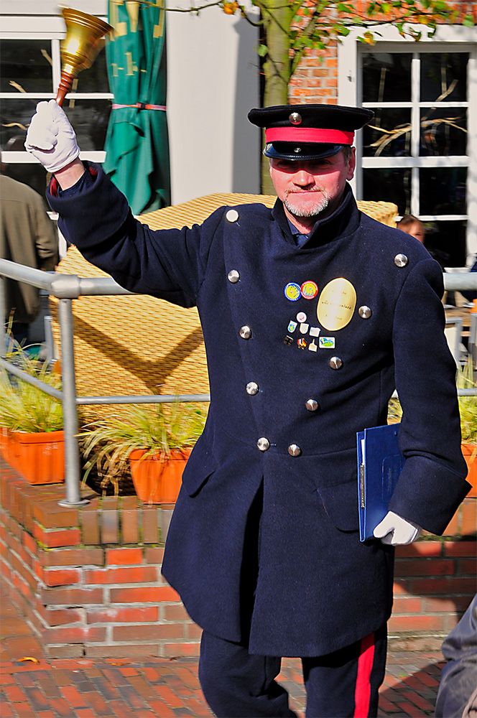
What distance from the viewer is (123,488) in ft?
14.7

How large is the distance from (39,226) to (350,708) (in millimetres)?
4363

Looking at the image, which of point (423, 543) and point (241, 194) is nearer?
point (423, 543)

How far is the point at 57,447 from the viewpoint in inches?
167

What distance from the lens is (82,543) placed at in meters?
3.95

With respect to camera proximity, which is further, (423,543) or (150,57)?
(150,57)

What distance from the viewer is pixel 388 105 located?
341 inches

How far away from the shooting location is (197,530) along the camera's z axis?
277 centimetres

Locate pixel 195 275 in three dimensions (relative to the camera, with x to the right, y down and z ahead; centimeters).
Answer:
(-11, -22, 286)

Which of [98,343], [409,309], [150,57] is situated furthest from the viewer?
[150,57]

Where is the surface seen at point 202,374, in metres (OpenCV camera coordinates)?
(-0.15, 0.06, 4.58)

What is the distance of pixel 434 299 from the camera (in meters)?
2.64

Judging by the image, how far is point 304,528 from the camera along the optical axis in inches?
104

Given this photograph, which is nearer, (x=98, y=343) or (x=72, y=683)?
(x=72, y=683)

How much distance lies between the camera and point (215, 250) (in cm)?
280

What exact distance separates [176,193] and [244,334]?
5571mm

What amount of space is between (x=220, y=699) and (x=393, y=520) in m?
0.62

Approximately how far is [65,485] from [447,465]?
1883 millimetres

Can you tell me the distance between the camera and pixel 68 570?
395cm

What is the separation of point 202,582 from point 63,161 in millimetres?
1059

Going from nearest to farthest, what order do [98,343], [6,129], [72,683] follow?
[72,683]
[98,343]
[6,129]

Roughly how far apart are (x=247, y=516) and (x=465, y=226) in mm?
6578

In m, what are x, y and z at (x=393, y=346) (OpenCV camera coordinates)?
(0.37, -0.03, 2.65)
